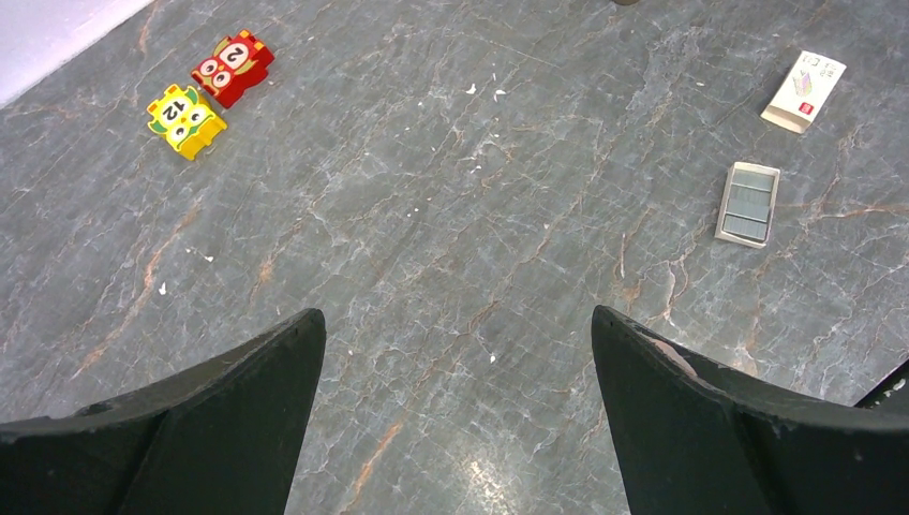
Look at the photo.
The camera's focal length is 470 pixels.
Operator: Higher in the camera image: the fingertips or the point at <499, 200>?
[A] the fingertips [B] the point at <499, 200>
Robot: [B] the point at <499, 200>
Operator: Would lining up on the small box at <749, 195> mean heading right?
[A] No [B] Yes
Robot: [B] Yes
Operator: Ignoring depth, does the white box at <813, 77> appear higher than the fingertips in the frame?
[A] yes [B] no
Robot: [A] yes
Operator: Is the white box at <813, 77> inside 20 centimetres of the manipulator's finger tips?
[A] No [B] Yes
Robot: [A] No
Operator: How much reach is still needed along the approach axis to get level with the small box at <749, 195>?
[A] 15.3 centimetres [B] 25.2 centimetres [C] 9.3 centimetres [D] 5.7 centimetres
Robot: [A] 15.3 centimetres
